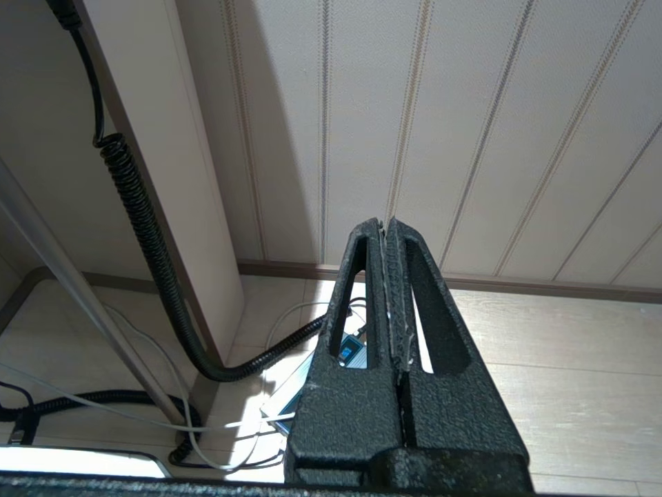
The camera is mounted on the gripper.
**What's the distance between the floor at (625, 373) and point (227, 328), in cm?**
About 73.5 cm

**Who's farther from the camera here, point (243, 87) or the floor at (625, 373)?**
The floor at (625, 373)

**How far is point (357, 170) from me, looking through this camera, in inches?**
About 26.7 in

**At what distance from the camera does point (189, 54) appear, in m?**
About 0.564 m

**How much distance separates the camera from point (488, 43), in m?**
About 0.499 m

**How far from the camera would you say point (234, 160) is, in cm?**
About 70.1 cm

